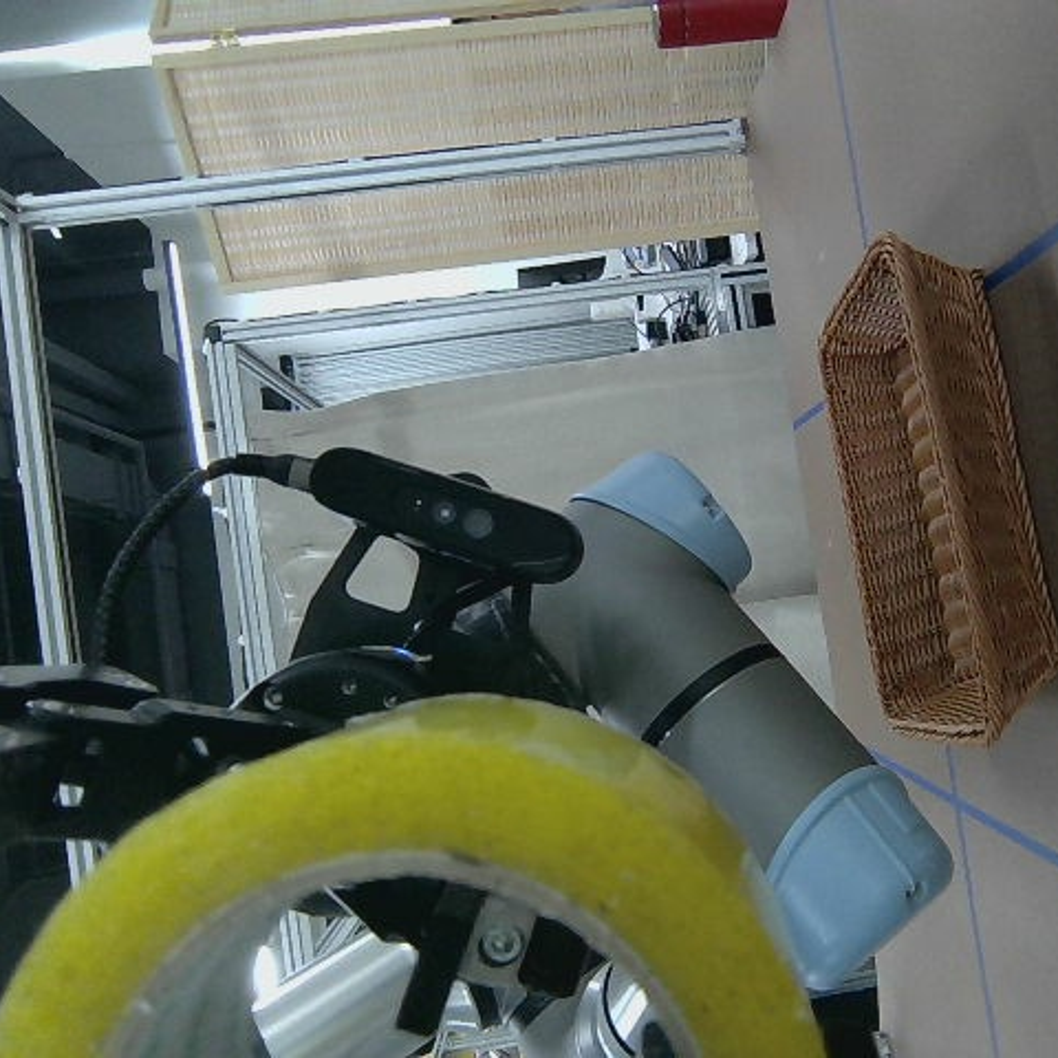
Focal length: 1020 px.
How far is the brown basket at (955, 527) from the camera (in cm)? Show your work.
Real size ~ 32.9 cm
Edge pixels: (879, 238), (985, 741)
Apparent size = sqrt((985 - 879)**2 + (741 - 238)**2) = 514 px
Depth = focal length * real size / apparent size = 1020 * 32.9 / 514 = 65.3 cm
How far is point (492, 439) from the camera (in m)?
1.873
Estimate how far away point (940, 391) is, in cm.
64.0
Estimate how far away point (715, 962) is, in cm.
10.1
